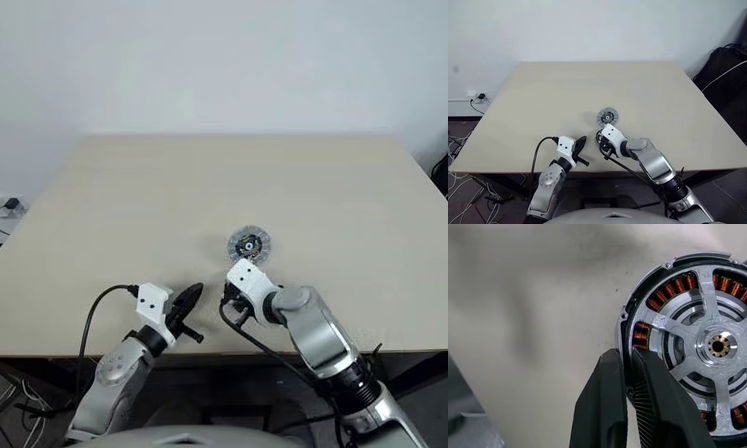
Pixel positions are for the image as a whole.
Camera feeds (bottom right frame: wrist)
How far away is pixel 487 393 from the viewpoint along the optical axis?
0.426 ft

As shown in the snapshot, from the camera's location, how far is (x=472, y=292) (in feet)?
0.463

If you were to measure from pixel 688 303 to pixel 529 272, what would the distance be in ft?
0.325

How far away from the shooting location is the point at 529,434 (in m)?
0.122

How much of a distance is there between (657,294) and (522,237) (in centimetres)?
10.2

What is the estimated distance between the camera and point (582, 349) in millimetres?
129

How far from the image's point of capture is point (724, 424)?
8.7 cm

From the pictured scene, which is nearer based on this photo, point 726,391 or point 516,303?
point 726,391

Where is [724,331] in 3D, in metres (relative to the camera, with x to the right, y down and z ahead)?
(0.052, -0.002, 0.088)

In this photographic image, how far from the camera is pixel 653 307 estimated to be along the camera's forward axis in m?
0.098

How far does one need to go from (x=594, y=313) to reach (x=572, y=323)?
1.5 centimetres

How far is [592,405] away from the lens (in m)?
0.065

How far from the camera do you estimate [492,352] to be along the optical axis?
0.439ft

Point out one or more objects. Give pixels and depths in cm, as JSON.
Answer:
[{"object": "rotor", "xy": [718, 345], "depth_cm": 8.9}, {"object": "housing", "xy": [677, 285], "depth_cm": 9.8}]

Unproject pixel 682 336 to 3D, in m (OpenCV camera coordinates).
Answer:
(0.036, 0.000, 0.090)

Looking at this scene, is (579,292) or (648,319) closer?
(648,319)
